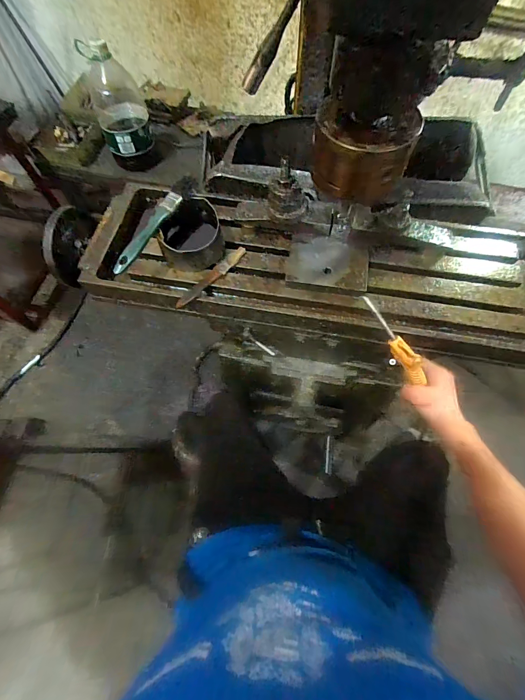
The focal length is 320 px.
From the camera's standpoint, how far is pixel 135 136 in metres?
1.166

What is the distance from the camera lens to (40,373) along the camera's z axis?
147.1cm

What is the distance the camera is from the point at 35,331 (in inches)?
59.08

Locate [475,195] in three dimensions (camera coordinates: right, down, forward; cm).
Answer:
(37.5, -27.3, 56.8)

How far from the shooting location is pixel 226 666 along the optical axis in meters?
0.237

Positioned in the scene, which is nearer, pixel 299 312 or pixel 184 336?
pixel 299 312

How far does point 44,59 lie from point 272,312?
1908mm

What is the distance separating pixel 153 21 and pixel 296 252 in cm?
143.1

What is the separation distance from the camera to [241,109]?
1506mm

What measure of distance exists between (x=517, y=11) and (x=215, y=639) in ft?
5.796

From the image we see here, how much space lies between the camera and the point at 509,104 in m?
1.242

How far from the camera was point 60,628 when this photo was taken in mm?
854

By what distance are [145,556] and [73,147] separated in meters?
1.520

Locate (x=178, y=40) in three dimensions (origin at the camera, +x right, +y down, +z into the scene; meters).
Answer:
(-0.340, -1.257, 1.309)

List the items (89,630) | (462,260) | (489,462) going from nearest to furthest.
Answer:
(489,462)
(462,260)
(89,630)

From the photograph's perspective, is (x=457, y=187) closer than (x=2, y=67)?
Yes

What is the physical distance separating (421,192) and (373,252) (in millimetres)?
158

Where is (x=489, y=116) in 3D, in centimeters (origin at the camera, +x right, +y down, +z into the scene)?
(90.8, -93.6, 129.0)

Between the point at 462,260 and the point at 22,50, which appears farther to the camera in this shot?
the point at 22,50

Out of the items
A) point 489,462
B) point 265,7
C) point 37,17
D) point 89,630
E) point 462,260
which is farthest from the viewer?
point 37,17

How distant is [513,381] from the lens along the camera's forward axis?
1.373 metres

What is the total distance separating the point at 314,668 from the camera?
0.764ft

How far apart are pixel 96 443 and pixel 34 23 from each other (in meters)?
1.808
